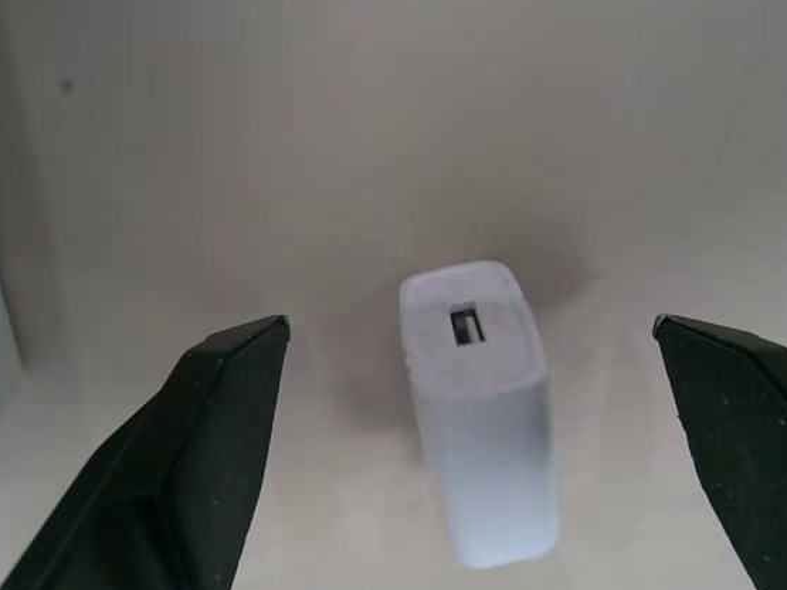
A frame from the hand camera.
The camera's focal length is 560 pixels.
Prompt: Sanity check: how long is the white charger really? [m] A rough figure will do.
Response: 0.06 m

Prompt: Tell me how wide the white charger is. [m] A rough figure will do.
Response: 0.02 m

